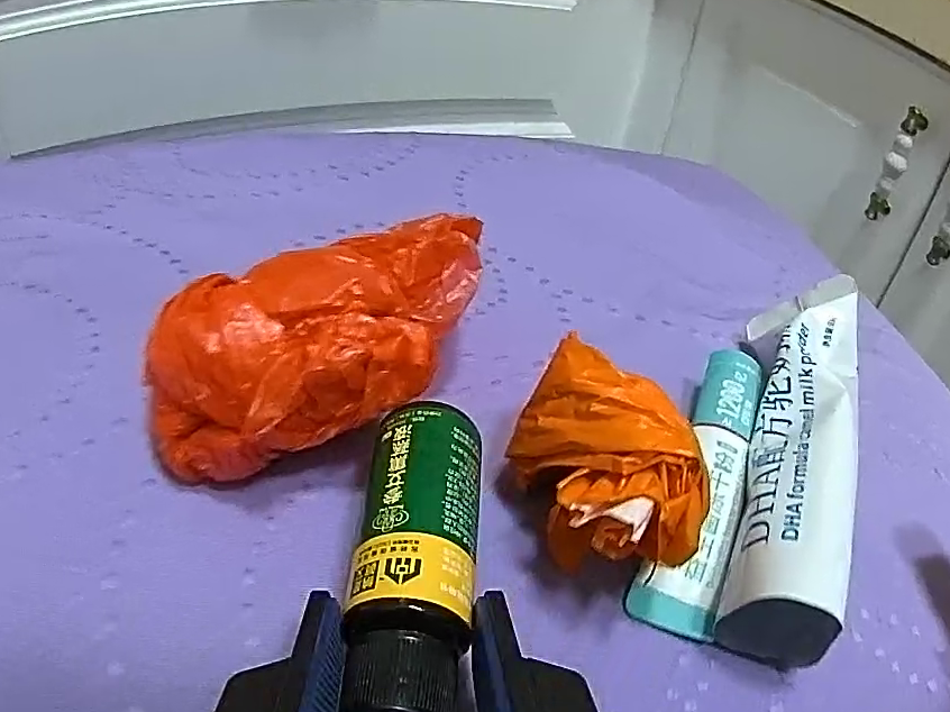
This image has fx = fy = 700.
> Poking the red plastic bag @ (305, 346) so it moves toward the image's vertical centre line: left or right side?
Left
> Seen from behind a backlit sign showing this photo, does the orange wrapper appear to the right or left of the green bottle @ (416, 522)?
Left
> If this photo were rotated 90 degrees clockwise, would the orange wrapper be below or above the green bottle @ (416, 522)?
Below
